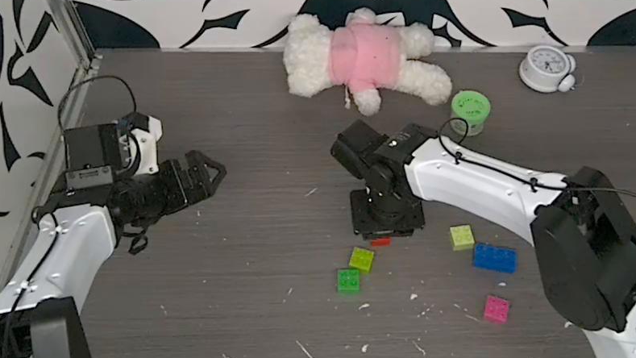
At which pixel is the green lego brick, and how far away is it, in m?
(349, 278), 0.909 m
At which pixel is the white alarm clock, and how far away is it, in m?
(546, 67), 1.163 m
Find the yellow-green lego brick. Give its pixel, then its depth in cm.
(462, 236), 95.6 cm
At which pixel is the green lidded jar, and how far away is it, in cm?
(471, 110), 107.7 cm
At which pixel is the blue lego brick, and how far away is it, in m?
(506, 264), 0.928 m
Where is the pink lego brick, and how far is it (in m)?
(498, 309), 0.880 m
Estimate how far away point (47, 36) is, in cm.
114.6
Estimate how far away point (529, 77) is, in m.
1.167
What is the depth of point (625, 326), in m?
0.575
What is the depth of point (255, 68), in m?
1.253
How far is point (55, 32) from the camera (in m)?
1.184
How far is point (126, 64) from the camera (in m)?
1.213
